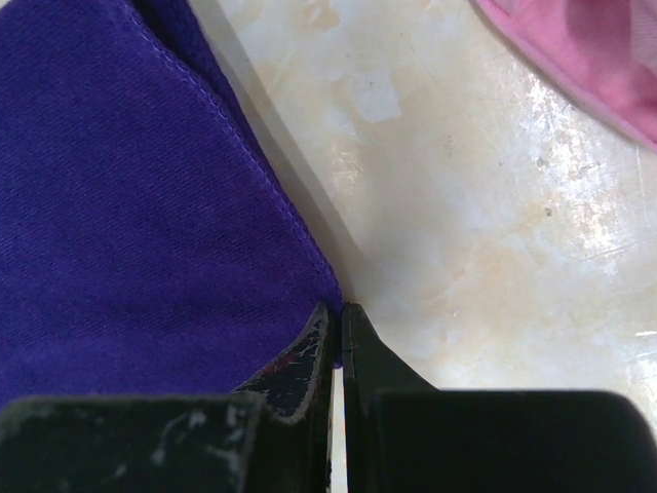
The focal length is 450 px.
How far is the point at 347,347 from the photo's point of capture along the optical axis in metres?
0.102

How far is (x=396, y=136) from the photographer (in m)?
0.128

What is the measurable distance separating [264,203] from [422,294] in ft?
0.192

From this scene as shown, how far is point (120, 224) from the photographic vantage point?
0.155 m

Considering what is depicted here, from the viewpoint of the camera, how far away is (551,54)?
0.109m

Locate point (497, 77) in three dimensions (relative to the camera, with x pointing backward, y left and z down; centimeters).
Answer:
(-11.7, -4.6, -4.5)

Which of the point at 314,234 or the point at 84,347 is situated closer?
the point at 314,234

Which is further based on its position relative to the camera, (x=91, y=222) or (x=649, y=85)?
(x=91, y=222)

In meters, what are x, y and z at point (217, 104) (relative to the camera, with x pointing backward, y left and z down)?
(-0.133, 0.033, -0.042)

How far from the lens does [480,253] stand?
0.134 m

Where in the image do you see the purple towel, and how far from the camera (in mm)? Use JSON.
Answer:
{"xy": [94, 205], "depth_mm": 155}

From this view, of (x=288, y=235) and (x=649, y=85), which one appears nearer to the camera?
(x=649, y=85)

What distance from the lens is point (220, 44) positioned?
131 mm

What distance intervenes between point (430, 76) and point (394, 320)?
3.06 inches

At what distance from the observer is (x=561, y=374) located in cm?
14.1

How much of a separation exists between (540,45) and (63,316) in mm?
185

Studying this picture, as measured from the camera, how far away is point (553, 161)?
0.120 m

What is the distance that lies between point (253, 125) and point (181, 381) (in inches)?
4.05
